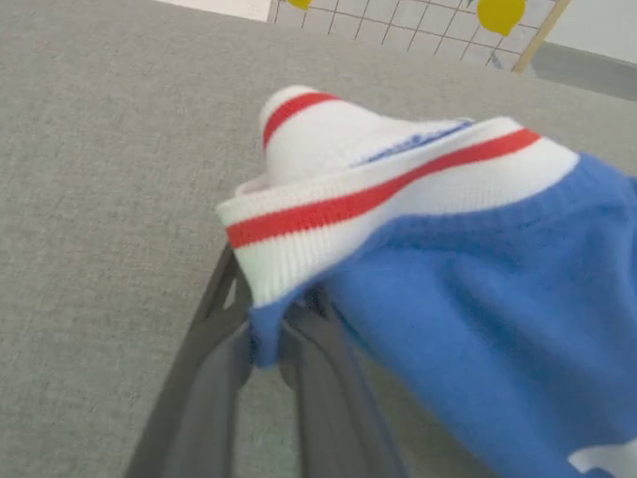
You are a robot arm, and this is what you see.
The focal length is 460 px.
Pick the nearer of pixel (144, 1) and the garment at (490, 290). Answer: garment at (490, 290)
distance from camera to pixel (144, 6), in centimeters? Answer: 27.0
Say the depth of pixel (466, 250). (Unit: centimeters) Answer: 11.4
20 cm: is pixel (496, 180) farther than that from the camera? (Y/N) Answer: N
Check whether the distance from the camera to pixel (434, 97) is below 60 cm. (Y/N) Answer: Y
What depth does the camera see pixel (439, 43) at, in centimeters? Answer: 76.1
